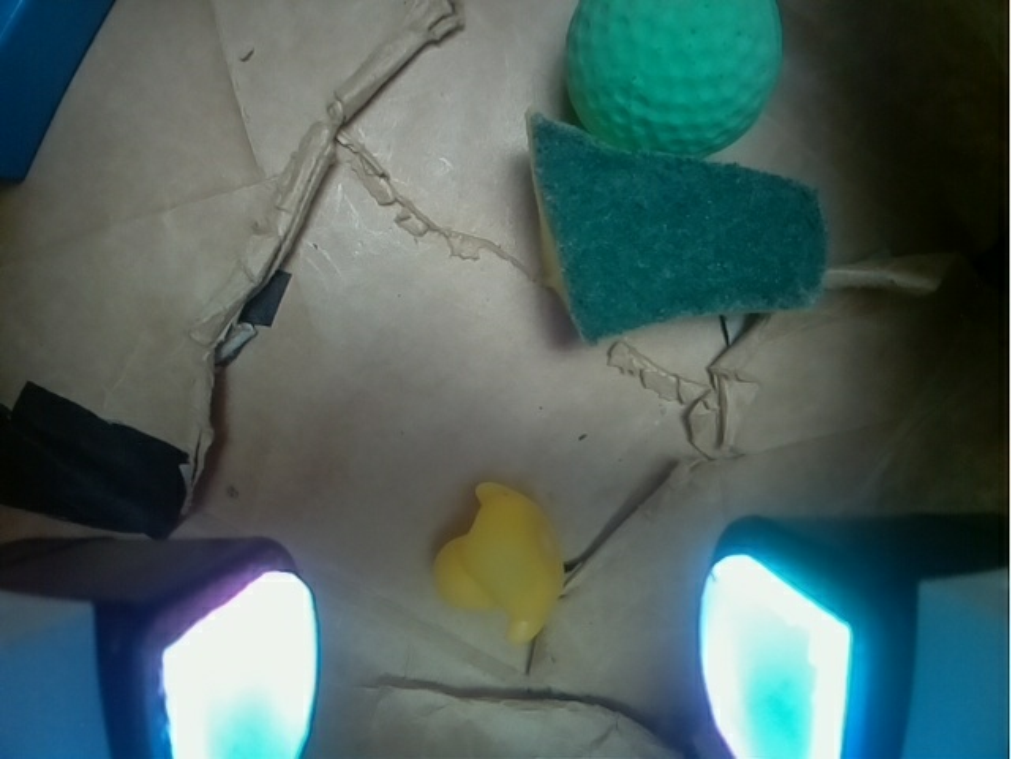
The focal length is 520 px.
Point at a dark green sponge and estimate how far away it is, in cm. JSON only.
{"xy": [681, 247], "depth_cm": 9.5}
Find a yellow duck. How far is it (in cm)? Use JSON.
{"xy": [501, 565], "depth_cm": 11.2}
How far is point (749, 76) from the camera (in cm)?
8.3
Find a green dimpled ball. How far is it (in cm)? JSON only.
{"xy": [675, 71], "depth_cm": 8.2}
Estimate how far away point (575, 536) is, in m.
0.14
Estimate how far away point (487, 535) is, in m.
0.11
